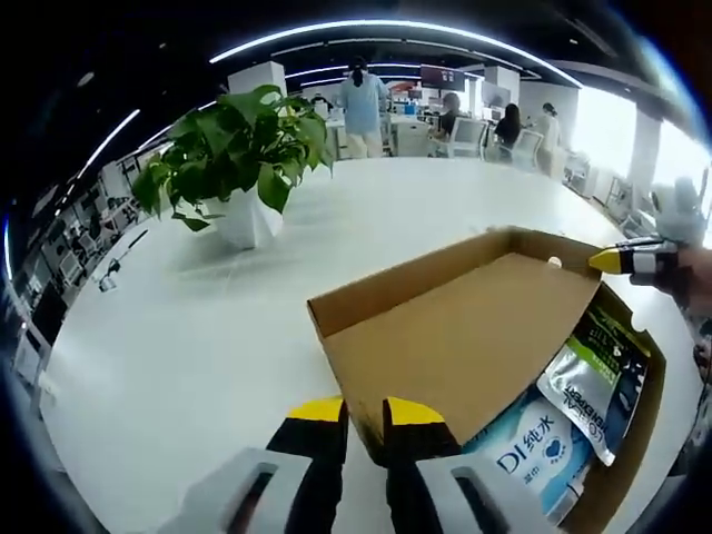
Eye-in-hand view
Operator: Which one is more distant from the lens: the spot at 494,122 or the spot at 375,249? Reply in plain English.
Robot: Between the spot at 494,122 and the spot at 375,249, the object deeper in the scene is the spot at 494,122.
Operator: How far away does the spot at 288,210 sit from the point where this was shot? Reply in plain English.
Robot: From the lens, the spot at 288,210 is about 0.512 meters away.
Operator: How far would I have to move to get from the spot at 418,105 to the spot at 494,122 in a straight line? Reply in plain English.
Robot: The spot at 418,105 and the spot at 494,122 sit about 2.011 meters from each other.
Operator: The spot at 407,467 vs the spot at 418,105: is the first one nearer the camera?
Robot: yes
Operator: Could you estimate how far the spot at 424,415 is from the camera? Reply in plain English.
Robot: Measured from the camera, the spot at 424,415 is 0.085 meters away.
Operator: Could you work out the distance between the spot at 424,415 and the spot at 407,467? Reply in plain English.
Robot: The vector from the spot at 424,415 to the spot at 407,467 has a length of 0.032 meters.
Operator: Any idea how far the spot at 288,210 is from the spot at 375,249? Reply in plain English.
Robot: Straight-line distance, the spot at 288,210 to the spot at 375,249: 0.272 meters.
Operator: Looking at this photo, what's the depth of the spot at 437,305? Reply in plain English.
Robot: The distance from the camera to the spot at 437,305 comes out to 0.215 meters.
